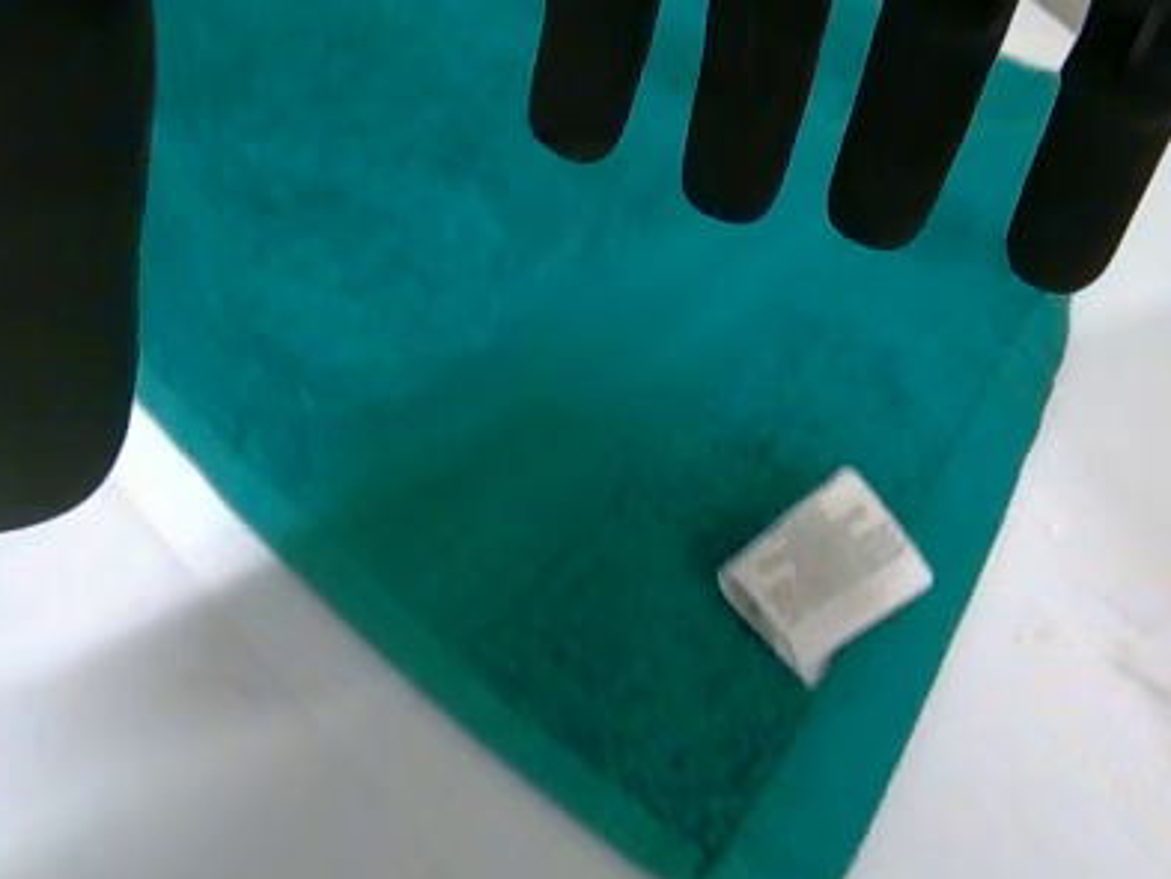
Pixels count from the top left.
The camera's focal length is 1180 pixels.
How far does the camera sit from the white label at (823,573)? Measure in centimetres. 21.1 centimetres
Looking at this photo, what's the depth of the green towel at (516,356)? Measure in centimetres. 22.3 centimetres
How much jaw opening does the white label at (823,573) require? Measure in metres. 0.026 metres
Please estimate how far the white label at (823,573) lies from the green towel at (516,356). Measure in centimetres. 7.0 centimetres
